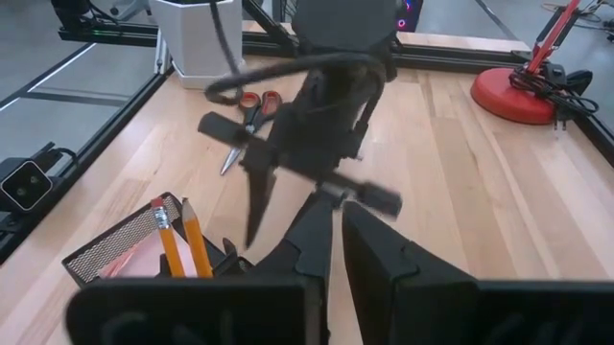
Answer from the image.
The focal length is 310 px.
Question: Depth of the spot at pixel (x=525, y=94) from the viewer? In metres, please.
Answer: ~0.516m

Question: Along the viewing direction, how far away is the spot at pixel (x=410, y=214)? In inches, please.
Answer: ~14.5in

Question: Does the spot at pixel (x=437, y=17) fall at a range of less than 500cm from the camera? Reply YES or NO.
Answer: YES

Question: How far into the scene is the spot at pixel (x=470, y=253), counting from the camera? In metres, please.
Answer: ~0.333m

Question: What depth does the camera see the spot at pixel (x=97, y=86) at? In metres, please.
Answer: ~2.208m

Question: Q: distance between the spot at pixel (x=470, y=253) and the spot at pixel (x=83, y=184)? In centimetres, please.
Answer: ~46.5cm

